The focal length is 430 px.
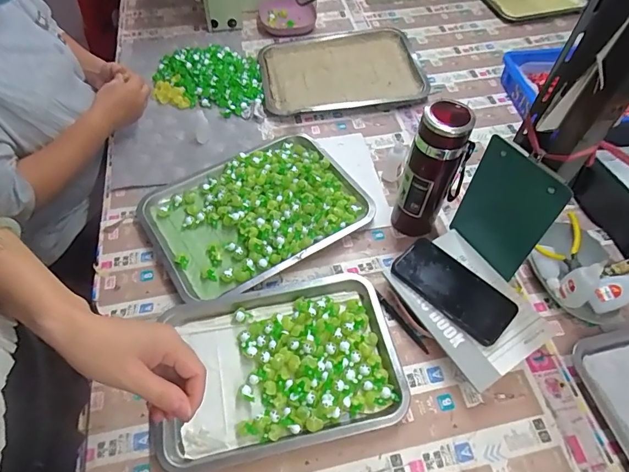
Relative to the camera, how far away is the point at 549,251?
0.66m

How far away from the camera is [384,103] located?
3.071 feet

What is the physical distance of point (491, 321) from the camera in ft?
1.85

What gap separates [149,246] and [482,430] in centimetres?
57.0

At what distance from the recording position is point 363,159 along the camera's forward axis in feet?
2.79

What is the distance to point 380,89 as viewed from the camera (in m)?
1.00

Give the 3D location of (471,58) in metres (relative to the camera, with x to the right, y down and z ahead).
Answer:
(0.405, -0.459, 1.097)

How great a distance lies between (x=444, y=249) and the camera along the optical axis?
0.63 m

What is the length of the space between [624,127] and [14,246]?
0.96m

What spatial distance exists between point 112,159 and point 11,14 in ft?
0.98

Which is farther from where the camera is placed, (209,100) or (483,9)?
(483,9)

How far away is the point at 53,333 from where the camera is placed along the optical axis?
0.31 meters

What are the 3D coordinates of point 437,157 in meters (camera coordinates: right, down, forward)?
(0.169, -0.107, 0.583)

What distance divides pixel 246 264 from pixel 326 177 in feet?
0.75

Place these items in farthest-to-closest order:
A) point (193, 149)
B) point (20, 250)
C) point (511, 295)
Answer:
point (193, 149) > point (511, 295) > point (20, 250)

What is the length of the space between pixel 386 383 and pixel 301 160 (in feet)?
1.46

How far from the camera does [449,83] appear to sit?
1030 mm

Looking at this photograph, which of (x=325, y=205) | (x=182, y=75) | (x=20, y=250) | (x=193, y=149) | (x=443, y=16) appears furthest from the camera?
(x=443, y=16)

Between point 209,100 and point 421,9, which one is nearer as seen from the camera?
point 209,100

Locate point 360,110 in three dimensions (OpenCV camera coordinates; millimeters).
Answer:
(101, -272, 926)

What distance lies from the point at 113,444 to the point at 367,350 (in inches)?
13.29

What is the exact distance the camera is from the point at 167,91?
3.151ft

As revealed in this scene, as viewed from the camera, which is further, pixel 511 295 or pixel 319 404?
pixel 511 295
